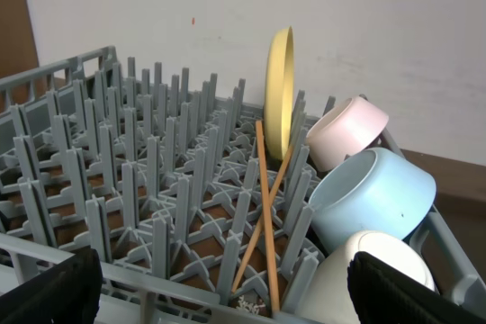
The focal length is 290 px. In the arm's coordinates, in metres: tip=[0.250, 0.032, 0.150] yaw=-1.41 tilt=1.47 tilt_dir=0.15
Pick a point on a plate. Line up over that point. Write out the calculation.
Plate: pixel (278, 90)
Where the gripper would land: below the image
Error right in the image ≈ 0.061 m
Error up in the image ≈ 0.263 m
Image right, in the arm's axes = (cos(yaw), sin(yaw)) = (cos(-1.41), sin(-1.41)) = (0.160, -0.987)
Image up, in the arm's axes = (-sin(yaw), cos(yaw)) = (0.987, 0.160)
Move = error right × image right + error up × image up = 0.061 × (0.160, -0.987) + 0.263 × (0.987, 0.160) = (0.269, -0.018) m
Target = tip + move = (0.250, 0.032) + (0.269, -0.018) = (0.519, 0.014) m
Length of the move = √(0.269² + (-0.018)²) = 0.270 m
Lined up already (within 0.02 m)? 0.270 ≥ 0.02, so no
